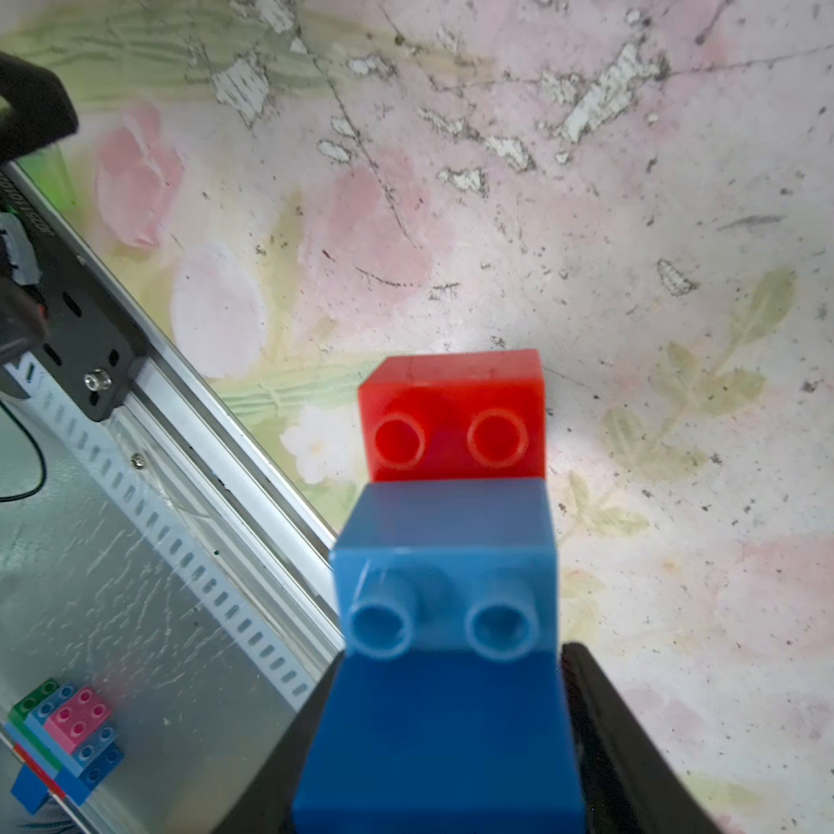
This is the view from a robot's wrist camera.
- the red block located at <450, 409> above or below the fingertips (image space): Above.
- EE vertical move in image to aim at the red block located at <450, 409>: Up.
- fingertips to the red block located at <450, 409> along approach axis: 2 cm.
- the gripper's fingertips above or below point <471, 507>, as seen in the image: Below.
